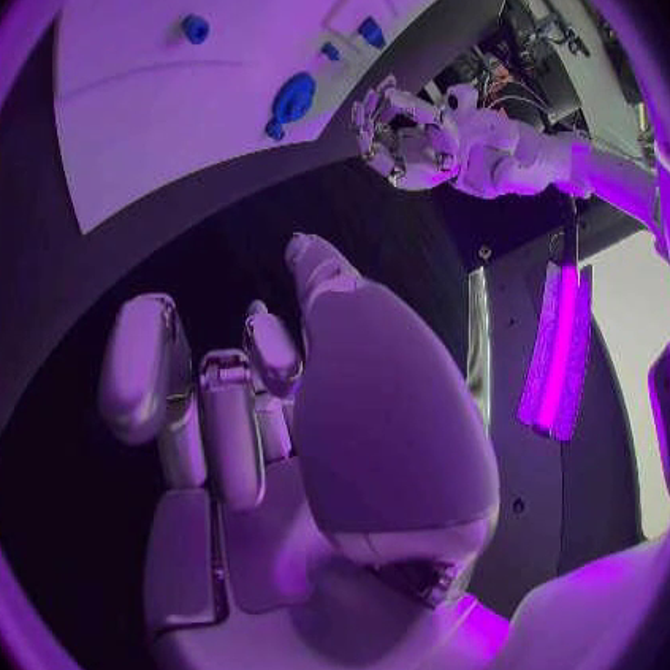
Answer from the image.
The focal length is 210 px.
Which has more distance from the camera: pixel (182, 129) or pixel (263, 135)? Pixel (263, 135).
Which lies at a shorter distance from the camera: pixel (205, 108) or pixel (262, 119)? Pixel (205, 108).
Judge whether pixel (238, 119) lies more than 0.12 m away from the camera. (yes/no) Yes.
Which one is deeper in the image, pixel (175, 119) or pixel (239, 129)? Pixel (239, 129).
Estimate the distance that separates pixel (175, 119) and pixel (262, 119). 0.118 m.
